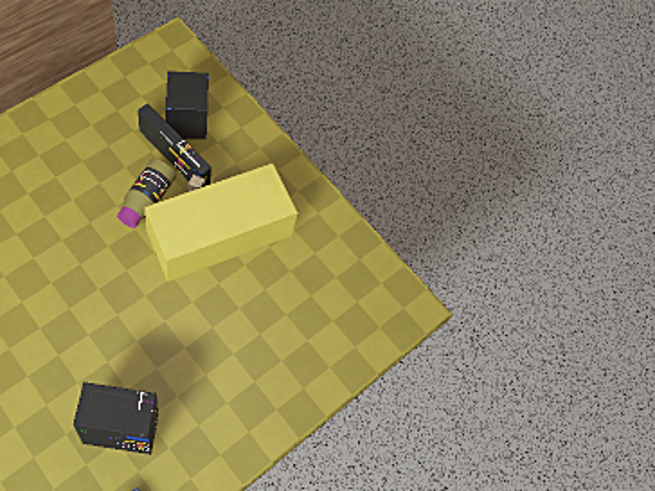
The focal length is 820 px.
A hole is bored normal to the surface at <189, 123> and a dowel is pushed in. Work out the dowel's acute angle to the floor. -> 0 deg
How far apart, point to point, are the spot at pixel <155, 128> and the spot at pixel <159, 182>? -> 7.7 centimeters
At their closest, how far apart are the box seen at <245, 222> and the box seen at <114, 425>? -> 17.0 centimeters
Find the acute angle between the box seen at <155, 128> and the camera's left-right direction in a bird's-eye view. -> 45 deg
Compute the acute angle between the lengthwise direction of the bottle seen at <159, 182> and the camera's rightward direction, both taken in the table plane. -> 64 deg
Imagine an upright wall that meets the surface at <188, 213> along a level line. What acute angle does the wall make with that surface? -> 90 deg
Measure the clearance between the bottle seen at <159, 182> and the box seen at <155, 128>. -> 1.5 centimeters
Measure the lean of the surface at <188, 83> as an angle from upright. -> 90 deg
